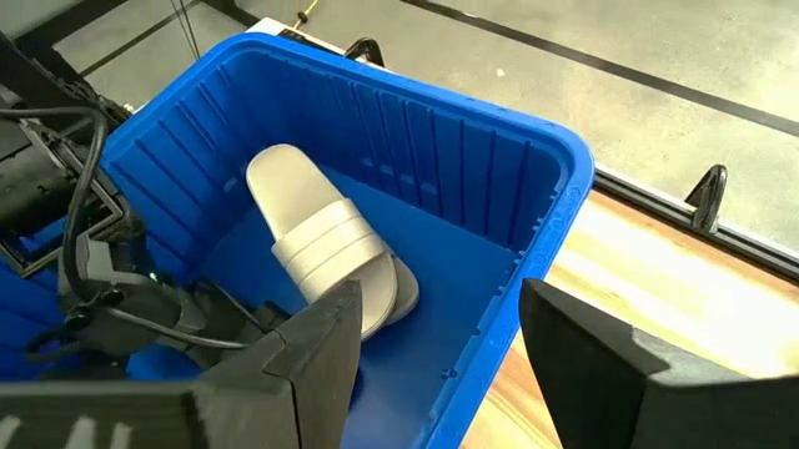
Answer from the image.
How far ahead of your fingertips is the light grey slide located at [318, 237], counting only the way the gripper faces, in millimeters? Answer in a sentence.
Depth-wise, along the approach, the light grey slide located at [318, 237] lies in front of the fingers by 279 millimeters.
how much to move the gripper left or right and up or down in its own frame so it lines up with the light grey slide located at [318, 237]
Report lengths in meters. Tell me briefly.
Go 0.089 meters to the left and 0.098 meters down.
